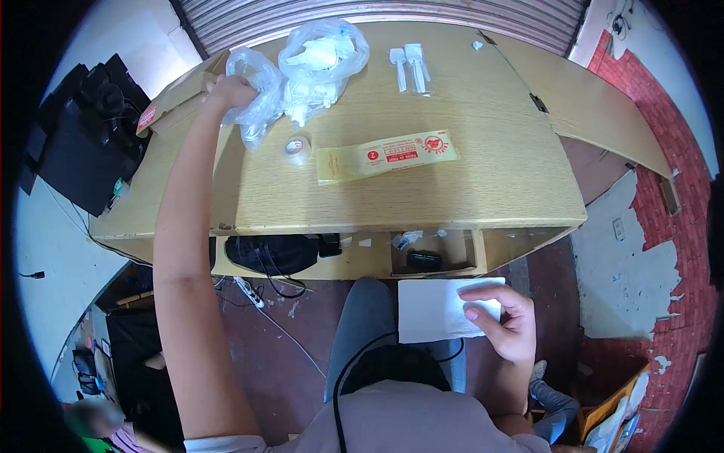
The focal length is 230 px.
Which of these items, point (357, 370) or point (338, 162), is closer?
point (338, 162)

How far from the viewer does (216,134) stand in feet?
0.769

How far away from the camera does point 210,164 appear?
23.2 centimetres

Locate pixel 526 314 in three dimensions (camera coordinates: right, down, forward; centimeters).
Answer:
(17.5, 9.2, 20.7)

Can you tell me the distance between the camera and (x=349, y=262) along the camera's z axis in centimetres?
74.3

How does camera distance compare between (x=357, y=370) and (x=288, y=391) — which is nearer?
(x=357, y=370)

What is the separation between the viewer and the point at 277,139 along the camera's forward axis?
13.59 inches

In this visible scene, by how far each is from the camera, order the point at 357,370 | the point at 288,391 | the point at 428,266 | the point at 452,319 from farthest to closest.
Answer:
the point at 288,391
the point at 428,266
the point at 357,370
the point at 452,319

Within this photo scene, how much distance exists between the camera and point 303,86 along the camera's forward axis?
1.021 feet

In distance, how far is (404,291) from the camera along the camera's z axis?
25.5 cm

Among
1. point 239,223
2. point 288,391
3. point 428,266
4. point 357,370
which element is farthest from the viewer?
point 288,391

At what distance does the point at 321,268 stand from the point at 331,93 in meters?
0.551

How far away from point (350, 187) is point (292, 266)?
0.484 m

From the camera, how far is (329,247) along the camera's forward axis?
76.4 cm

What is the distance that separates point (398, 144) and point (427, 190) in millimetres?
79

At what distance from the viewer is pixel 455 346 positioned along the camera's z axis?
0.507m

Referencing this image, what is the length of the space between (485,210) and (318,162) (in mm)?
237

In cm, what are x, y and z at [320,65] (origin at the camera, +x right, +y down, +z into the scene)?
(-9.5, -30.4, 33.6)

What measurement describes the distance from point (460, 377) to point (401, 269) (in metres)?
0.370

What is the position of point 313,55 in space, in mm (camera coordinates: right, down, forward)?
(-112, -338, 336)

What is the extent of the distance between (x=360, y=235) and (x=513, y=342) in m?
0.635

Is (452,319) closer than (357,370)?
Yes

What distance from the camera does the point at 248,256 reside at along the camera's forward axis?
65.7cm
